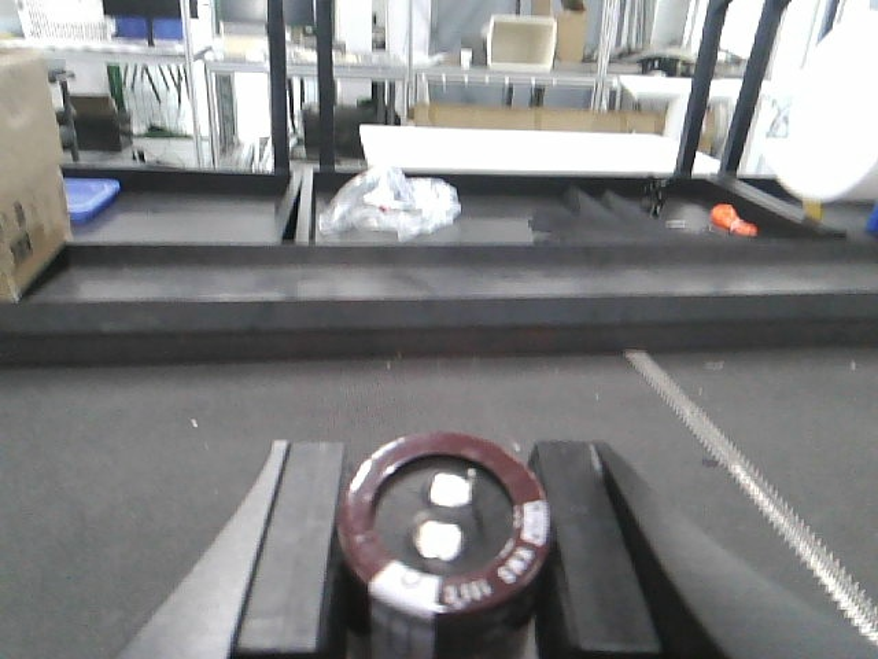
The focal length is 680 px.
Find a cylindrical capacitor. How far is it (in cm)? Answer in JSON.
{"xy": [442, 527], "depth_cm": 9.6}
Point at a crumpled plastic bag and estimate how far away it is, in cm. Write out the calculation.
Pixel: (391, 205)
Edges: (330, 200), (460, 205)
Size in the image = sqrt((460 - 330)^2 + (205 - 200)^2) = 130 px
True size: about 28.7 cm
Distance = focal length * true size / size in the image = 680 * 28.7 / 130 = 150.1 cm
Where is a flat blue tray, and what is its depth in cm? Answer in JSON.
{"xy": [87, 199], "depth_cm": 140.6}
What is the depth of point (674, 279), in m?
1.045
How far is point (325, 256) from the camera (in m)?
1.003
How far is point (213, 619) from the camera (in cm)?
7.9
